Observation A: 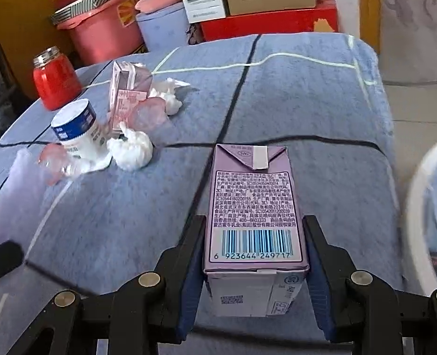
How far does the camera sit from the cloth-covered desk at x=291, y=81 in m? The distance from the camera to the cloth-covered desk at x=291, y=81 is 0.307 m.
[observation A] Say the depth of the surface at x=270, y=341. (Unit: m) The range from the camera to the surface at x=270, y=341 is 0.136 m.
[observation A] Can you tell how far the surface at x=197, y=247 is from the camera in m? The camera sees the surface at x=197, y=247 at a depth of 0.103 m.
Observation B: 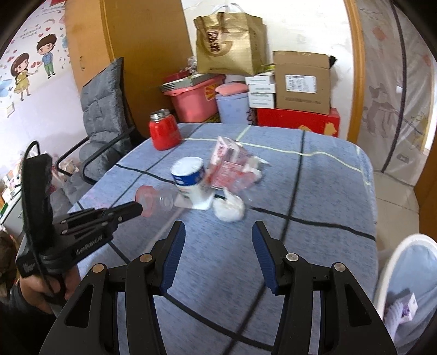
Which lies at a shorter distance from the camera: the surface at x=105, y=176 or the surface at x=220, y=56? Of the surface at x=105, y=176 and the surface at x=220, y=56, the one in front from the camera's view is the surface at x=105, y=176.
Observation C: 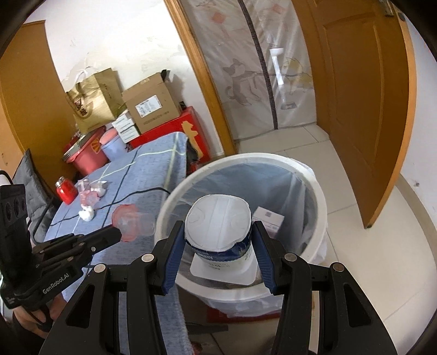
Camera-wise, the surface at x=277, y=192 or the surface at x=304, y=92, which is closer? Comparing how far the surface at x=277, y=192 and the surface at x=304, y=92 are from the camera, the nearer is the surface at x=277, y=192.
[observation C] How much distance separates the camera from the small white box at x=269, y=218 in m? Along the camera's viewing axis, the small white box at x=269, y=218 is 0.267 m out.
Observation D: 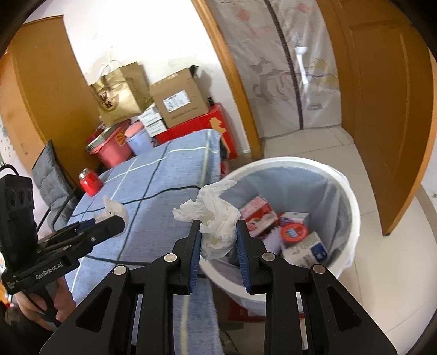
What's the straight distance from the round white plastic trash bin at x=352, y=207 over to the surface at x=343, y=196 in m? As the crow flies, the round white plastic trash bin at x=352, y=207 to the surface at x=343, y=196 is 0.029 m.
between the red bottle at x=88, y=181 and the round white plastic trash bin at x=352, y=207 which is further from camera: Of the pair the red bottle at x=88, y=181 and the round white plastic trash bin at x=352, y=207, the one farther out is the red bottle.
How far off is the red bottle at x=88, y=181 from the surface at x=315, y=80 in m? Straight-line distance, the surface at x=315, y=80 to the red bottle at x=88, y=181: 1.501 m.
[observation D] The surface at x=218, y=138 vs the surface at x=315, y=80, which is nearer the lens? Between the surface at x=218, y=138 and the surface at x=315, y=80, the lens is nearest to the surface at x=218, y=138.
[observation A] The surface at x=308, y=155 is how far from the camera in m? The image puts the surface at x=308, y=155 at a depth of 0.223 m.
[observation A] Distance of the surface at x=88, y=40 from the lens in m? The image puts the surface at x=88, y=40 at a depth of 0.768 m.
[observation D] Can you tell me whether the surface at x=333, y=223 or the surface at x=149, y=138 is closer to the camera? Out of the surface at x=333, y=223 and the surface at x=149, y=138, closest to the camera is the surface at x=333, y=223.
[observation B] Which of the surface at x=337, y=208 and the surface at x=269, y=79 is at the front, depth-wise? Comparing the surface at x=337, y=208 with the surface at x=269, y=79, the nearer to the camera is the surface at x=337, y=208.
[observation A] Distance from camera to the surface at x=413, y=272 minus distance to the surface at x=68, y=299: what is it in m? Relative to the camera, the surface at x=413, y=272 is deeper than the surface at x=68, y=299 by 0.066 m.
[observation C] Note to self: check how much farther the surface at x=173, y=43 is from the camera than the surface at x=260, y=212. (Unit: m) The front-to-back separation from the surface at x=260, y=212 back to the surface at x=173, y=43 is 0.377 m.
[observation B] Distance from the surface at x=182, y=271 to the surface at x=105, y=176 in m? Measured point to point, the surface at x=105, y=176 and the surface at x=182, y=271 are 0.371 m apart.
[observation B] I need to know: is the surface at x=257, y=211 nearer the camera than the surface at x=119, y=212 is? No
